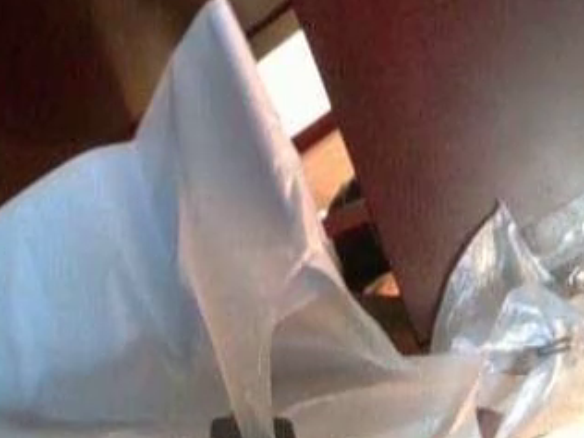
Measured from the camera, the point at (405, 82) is 254 mm away.
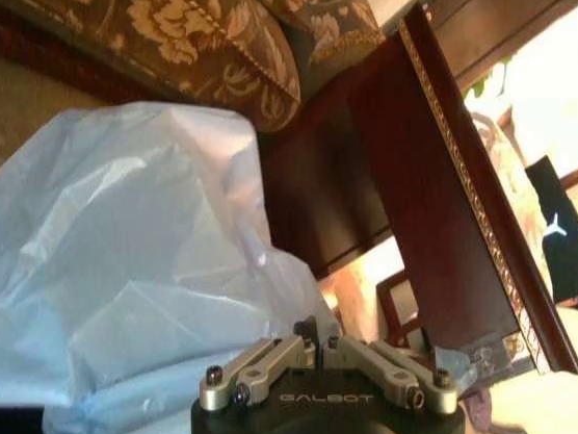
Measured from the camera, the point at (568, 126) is 2363 mm away.
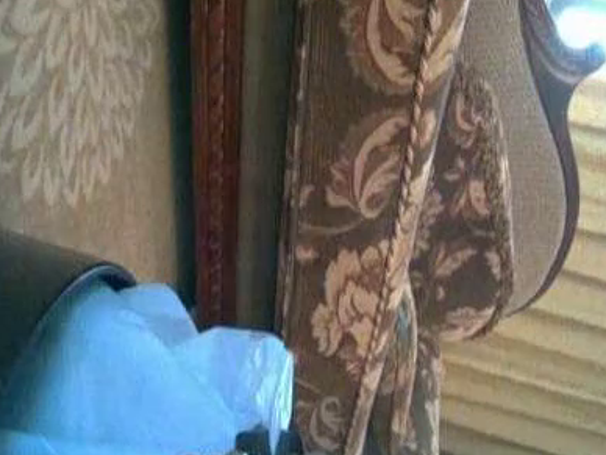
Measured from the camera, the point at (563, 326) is 2711 mm away.
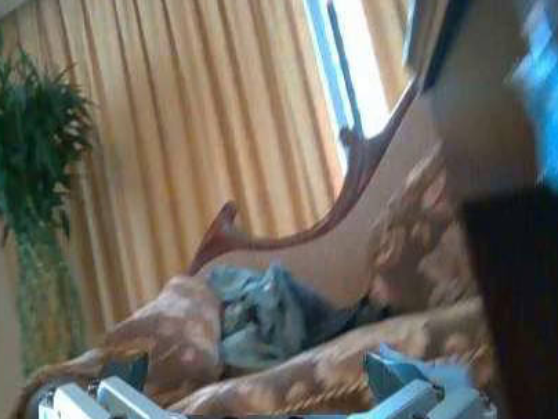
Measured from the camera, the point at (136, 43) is 2733 mm away.
